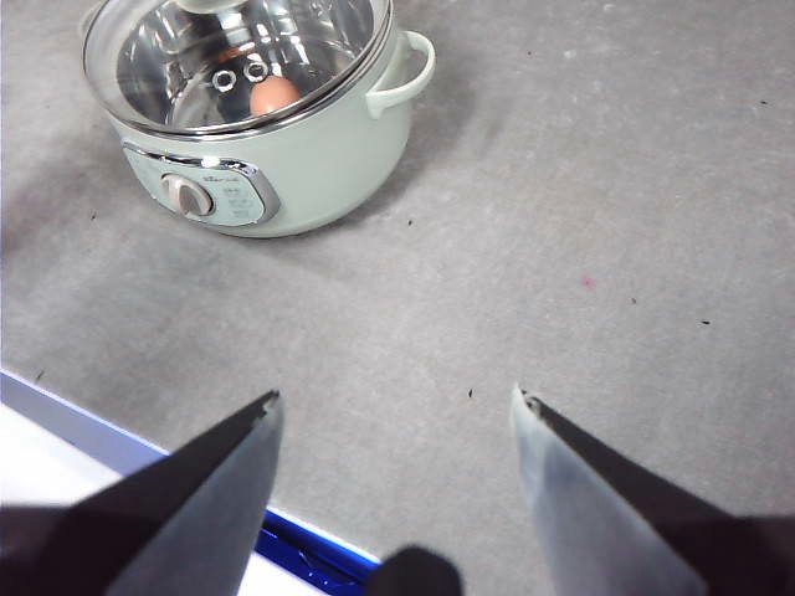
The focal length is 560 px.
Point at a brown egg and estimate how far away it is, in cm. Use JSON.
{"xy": [271, 93], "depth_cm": 48.3}
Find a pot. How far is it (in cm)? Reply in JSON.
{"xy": [241, 77], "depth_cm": 51.2}
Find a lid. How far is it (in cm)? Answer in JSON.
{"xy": [178, 67], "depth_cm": 47.8}
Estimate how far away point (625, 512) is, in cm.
8.4
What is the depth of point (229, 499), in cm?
9.7
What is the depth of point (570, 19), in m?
0.587
